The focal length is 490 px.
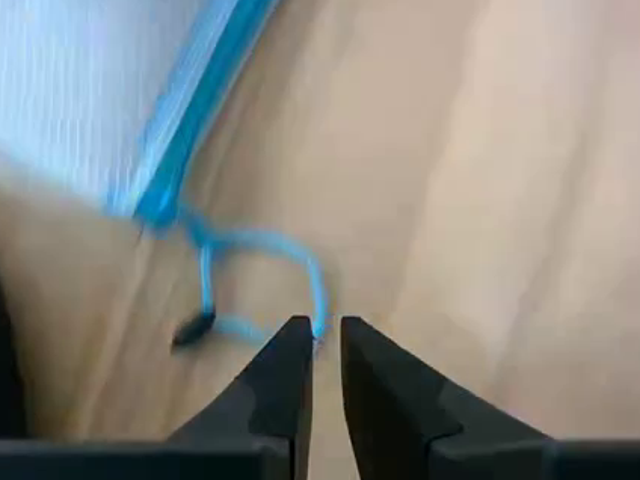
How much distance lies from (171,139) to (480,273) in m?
0.116

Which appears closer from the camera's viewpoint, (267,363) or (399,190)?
(267,363)

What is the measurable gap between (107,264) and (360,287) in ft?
0.308

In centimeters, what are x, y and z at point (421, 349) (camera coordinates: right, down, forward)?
(3.2, 3.5, 15.8)

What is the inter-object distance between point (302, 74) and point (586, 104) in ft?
0.304

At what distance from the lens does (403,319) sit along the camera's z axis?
0.523 ft

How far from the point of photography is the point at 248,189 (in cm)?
17.3

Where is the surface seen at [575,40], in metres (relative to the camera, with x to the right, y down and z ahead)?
(0.082, -0.064, 0.164)

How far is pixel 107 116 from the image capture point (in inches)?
7.30

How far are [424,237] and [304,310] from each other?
0.046m

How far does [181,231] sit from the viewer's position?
0.174m

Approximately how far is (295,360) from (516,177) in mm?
111

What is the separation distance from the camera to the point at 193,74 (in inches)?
7.03

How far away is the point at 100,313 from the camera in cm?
17.5

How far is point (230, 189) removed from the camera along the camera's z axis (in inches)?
6.85

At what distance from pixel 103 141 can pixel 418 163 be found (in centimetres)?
11.9

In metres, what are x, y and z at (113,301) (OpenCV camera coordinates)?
(-0.076, 0.023, 0.175)

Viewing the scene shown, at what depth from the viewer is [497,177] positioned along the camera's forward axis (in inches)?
6.36

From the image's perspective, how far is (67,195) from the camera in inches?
7.23
